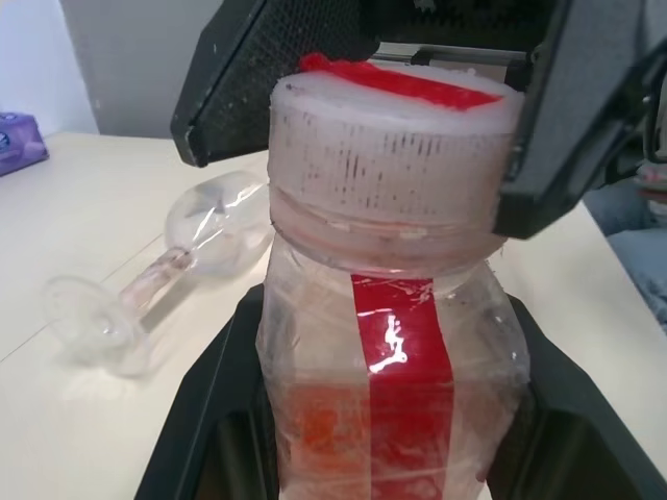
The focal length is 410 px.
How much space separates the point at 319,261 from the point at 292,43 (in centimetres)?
4.0

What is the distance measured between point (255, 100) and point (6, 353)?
10.84 inches

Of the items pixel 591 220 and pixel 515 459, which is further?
pixel 591 220

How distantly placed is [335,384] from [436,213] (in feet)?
0.089

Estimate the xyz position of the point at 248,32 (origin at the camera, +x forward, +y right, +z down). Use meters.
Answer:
(0.063, -0.014, -0.034)

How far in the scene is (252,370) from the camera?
0.204 ft

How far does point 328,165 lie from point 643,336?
0.932ft

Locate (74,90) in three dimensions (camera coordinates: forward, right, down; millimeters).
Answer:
(719, -465, -289)

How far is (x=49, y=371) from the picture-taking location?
237 mm

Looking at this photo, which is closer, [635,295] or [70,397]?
[70,397]

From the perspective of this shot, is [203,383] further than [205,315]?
No

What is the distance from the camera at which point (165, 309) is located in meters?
0.282

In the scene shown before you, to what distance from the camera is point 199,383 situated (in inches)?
2.42

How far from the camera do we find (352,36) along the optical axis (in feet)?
0.291

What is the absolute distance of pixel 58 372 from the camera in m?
0.236

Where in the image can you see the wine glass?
[220, 224]

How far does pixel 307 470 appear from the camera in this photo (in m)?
0.064

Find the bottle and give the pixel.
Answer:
[388,344]

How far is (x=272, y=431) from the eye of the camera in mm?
62
